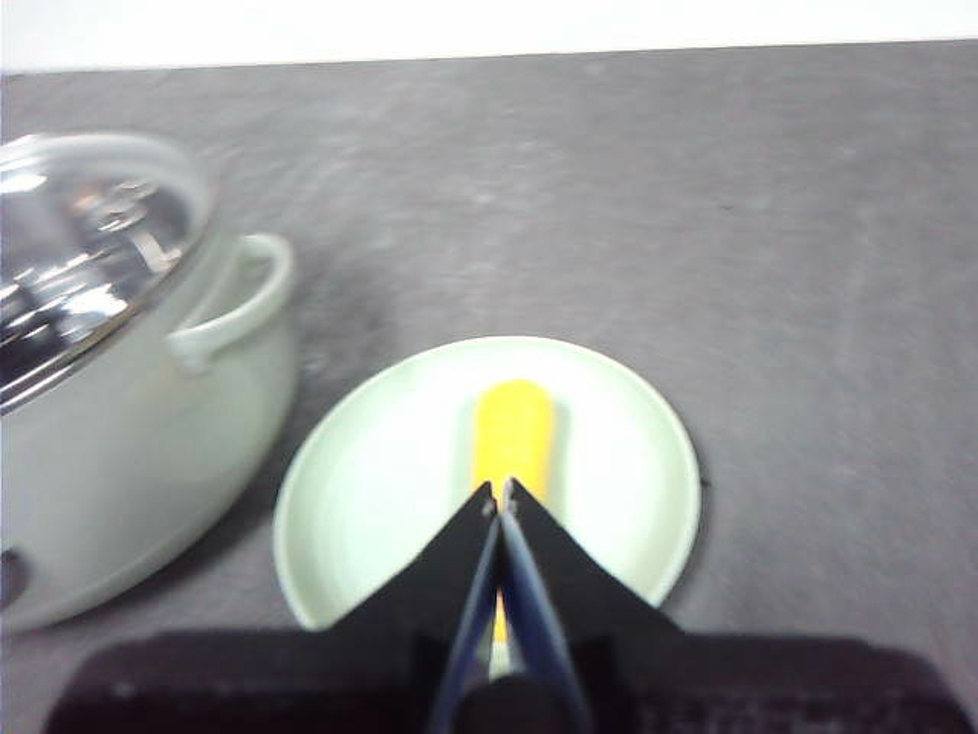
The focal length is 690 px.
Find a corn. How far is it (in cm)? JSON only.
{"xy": [514, 430], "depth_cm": 33.5}
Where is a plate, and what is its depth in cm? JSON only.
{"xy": [369, 488], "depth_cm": 36.3}
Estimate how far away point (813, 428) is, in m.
0.359
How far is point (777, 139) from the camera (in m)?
0.559
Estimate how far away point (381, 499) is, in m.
0.358
